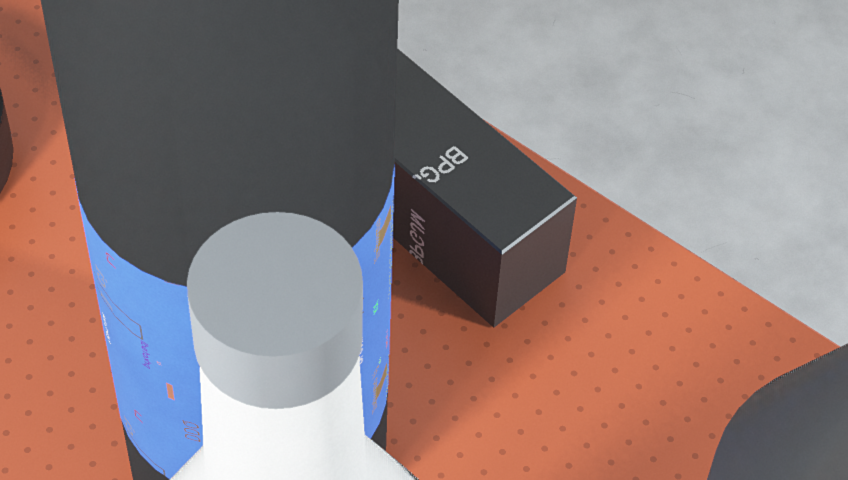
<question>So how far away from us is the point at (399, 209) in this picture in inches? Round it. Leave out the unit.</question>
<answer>27</answer>
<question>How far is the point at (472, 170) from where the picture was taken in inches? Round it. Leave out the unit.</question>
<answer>26</answer>
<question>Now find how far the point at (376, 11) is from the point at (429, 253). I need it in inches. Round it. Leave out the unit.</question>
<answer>10</answer>
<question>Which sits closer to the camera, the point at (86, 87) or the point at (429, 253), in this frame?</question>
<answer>point at (86, 87)</answer>
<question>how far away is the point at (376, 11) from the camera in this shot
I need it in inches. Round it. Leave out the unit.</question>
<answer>18</answer>
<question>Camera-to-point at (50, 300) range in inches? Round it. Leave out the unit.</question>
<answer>27</answer>
